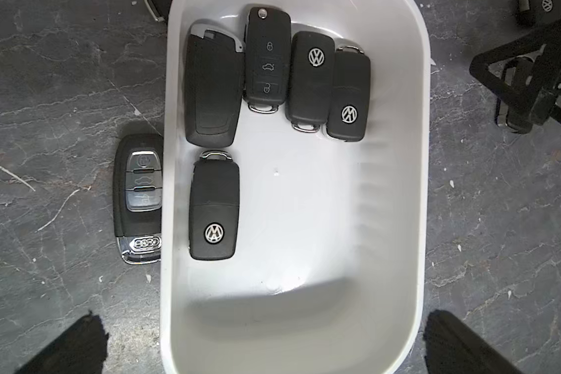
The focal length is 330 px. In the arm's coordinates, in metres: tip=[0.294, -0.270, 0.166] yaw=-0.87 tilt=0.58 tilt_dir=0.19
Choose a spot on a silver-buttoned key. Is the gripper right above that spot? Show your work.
Silver-buttoned key: pixel (136, 198)
Spot straight below the gripper: (203, 235)
Offset right in the image ≈ -0.042 m
Offset up in the image ≈ 0.024 m
Image right, in the arm's axes = (cos(yaw), sin(yaw)) = (cos(-0.87), sin(-0.87)) = (0.645, -0.764)
Image up, in the arm's axes = (-sin(yaw), cos(yaw)) = (0.764, 0.645)
Move = offset right × image right + offset up × image up = -0.042 × (0.645, -0.764) + 0.024 × (0.764, 0.645) = (-0.009, 0.048) m
Goal = tip + move = (0.294, -0.270) + (-0.009, 0.048) = (0.285, -0.222) m
Distance to move = √((-0.009)² + 0.048²) = 0.049 m
Lined up (within 0.02 m)? 0.049 ≥ 0.02, so no
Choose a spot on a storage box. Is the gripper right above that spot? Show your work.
Storage box: pixel (387, 198)
Spot straight below the gripper: (203, 235)
Offset right in the image ≈ 0.132 m
Offset up in the image ≈ 0.020 m
Image right, in the arm's axes = (cos(yaw), sin(yaw)) = (cos(-0.87), sin(-0.87)) = (0.645, -0.764)
Image up, in the arm's axes = (-sin(yaw), cos(yaw)) = (0.764, 0.645)
Move = offset right × image right + offset up × image up = 0.132 × (0.645, -0.764) + 0.020 × (0.764, 0.645) = (0.100, -0.088) m
Goal = tip + move = (0.294, -0.270) + (0.100, -0.088) = (0.394, -0.358) m
Distance to move = √(0.100² + (-0.088)²) = 0.133 m
Lined up (within 0.02 m)? 0.133 ≥ 0.02, so no
